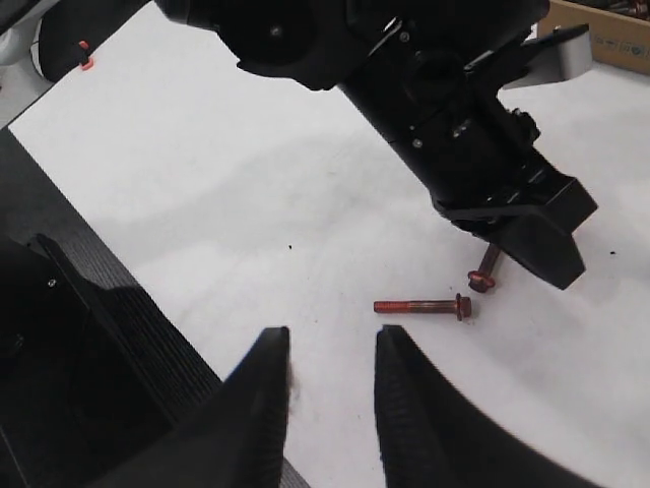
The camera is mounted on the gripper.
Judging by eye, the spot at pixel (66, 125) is 610 mm from the camera.
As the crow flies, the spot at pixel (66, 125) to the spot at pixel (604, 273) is 595 mm.
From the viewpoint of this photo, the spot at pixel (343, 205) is 447 mm away.
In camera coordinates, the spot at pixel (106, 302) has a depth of 473 mm.
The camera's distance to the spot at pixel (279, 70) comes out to 222 mm.
